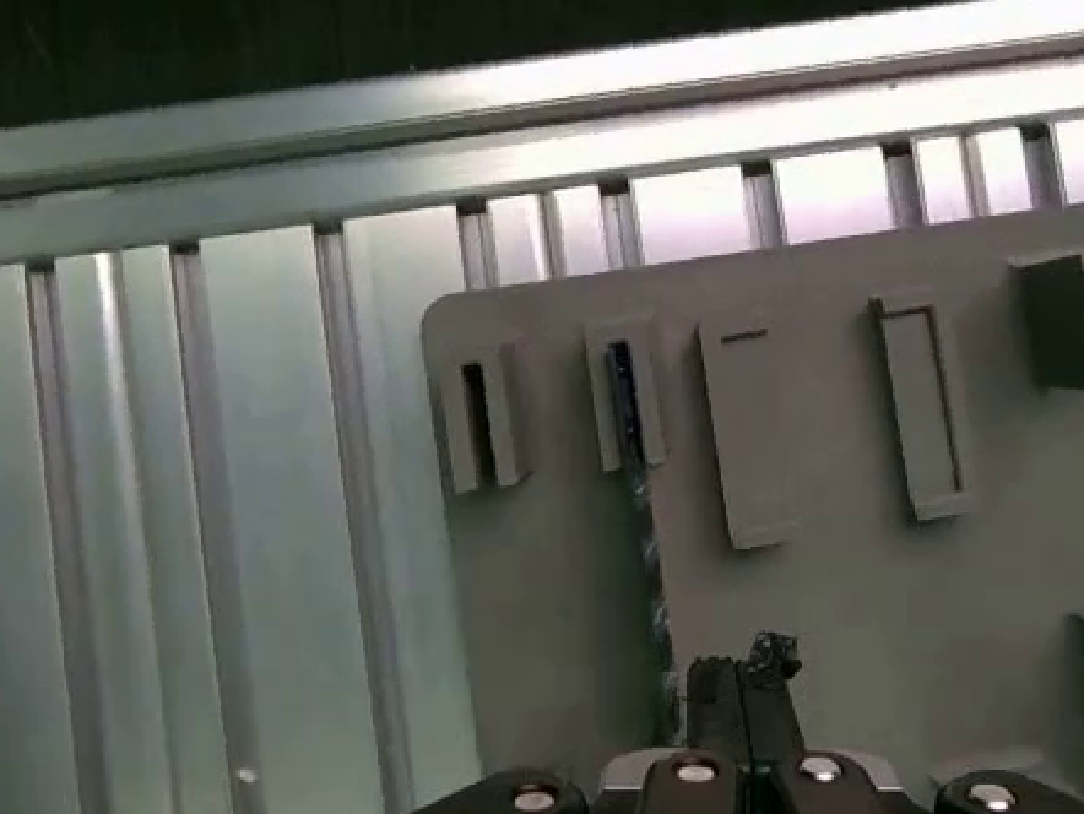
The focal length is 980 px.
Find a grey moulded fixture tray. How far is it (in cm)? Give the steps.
Pixel: (930, 452)
Endpoints: (830, 243), (906, 779)
Size in pixels = sqrt((906 - 830)^2 + (779 - 243)^2) = 541 px
Actual size: about 14.3 cm
Distance from the camera = focal length * actual size / size in pixels = 980 * 14.3 / 541 = 25.9 cm
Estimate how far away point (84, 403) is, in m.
0.261
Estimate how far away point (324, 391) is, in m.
0.263
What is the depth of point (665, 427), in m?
0.257
